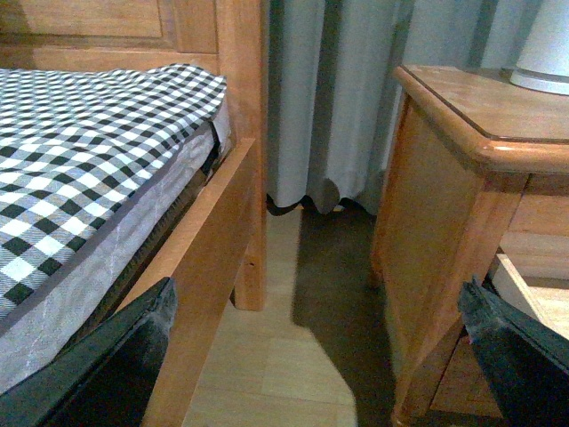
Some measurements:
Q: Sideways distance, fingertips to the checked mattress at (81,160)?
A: Left 14.6 centimetres
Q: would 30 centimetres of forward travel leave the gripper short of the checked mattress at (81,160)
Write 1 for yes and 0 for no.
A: 0
